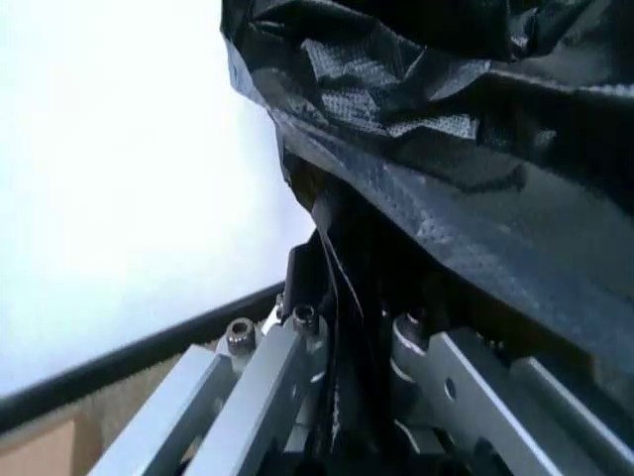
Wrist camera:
Operator: Could you tell me how far apart pixel (47, 143) and pixel (64, 51) really are? A rough figure will do. Tell me briefly.
Robot: roughly 7 cm
Operator: Now find how far pixel (212, 59) is from pixel (130, 142). A rough figure will do. Tell me briefly.
Robot: I'd say 11 cm.
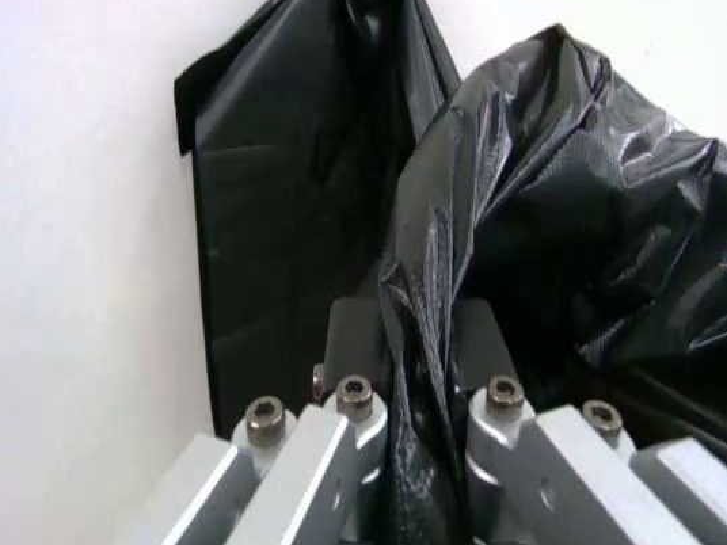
Operator: Could you tell me how far apart the glossy bag near (544, 218) and pixel (30, 374) really are? A rough figure will do. Tell me briefly.
Robot: roughly 41 cm
Operator: Now find how far pixel (498, 0) is from pixel (152, 266). A rough figure will do. Tell me briefly.
Robot: I'd say 40 cm.
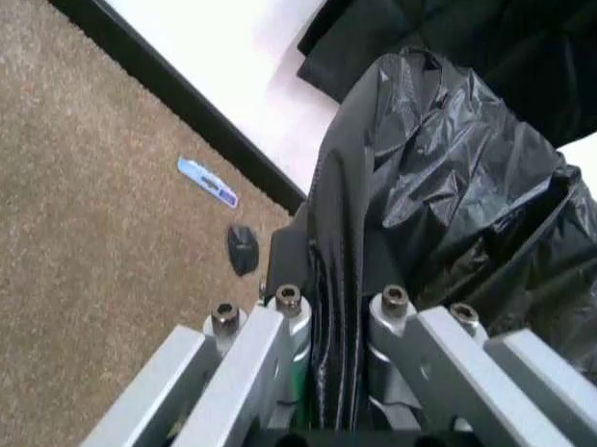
Operator: Could you tell me how far apart pixel (55, 255) and the garbage bag near (442, 182) really are? A rough figure will do. Tell me briefly.
Robot: roughly 37 cm
Operator: Now find how far pixel (17, 125) is from pixel (446, 45). A rough figure will do. Tell me briefly.
Robot: I'd say 48 cm.
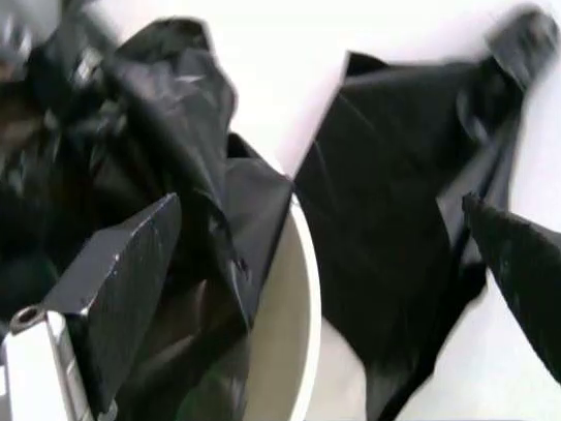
Operator: Could you tell me how far apart pixel (401, 44) and pixel (246, 4) really are? A rough figure will do. Tell me briefly.
Robot: roughly 27 cm
Operator: Now find how far pixel (493, 114) is from pixel (415, 192). A rough figure will do. Tell me briefly.
Robot: I'd say 11 cm.
